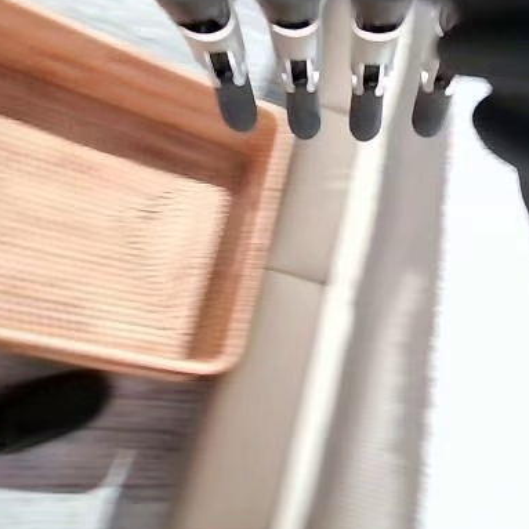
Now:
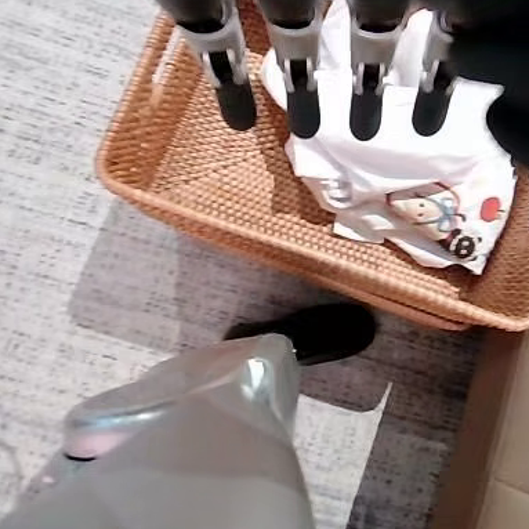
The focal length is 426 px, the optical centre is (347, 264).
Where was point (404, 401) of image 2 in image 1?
[146, 467]
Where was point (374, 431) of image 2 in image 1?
[107, 510]
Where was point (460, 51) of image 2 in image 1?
on the gripper
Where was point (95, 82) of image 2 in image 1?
out of view
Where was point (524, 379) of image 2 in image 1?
[219, 421]
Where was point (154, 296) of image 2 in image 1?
out of view
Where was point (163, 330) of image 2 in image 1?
out of view
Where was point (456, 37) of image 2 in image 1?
on the gripper
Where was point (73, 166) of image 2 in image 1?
out of view
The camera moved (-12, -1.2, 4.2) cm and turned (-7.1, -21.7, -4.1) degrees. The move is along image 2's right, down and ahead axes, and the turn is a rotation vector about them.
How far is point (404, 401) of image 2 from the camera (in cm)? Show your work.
Same point in image 1: (146, 467)
Lens distortion: small
Corrected for the turn = (146, 467) rotated by (7.1, 21.7, 4.1) degrees = (315, 382)
Disparity in x = 315 - 404 = -89 px
Pixels from centre = 315 - 347 = -32 px
Depth = (focal length × move right - pixels from centre × move ahead) / disparity = (426 × (-12) - (-32) × 4.2) / (-89) = (-5112 - (-134.4)) / (-89) = -4977.6 / (-89) = 55.9 cm
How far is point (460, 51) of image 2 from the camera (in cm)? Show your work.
Same point in image 1: it moves with the camera, so can't triangulate
Estimated depth ≈ 5.9 cm
